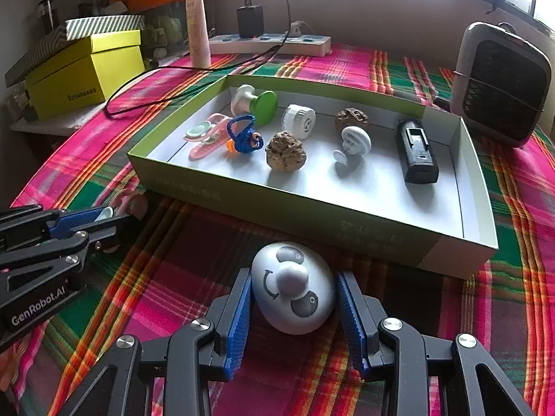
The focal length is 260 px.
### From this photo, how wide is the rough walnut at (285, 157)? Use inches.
1.1 inches

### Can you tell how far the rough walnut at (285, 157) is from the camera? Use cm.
16.6 centimeters

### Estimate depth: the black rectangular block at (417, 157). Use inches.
6.7 inches

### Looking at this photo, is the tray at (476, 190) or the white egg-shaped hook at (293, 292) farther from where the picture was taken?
the tray

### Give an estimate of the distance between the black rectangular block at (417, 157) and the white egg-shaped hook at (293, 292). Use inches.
5.3 inches

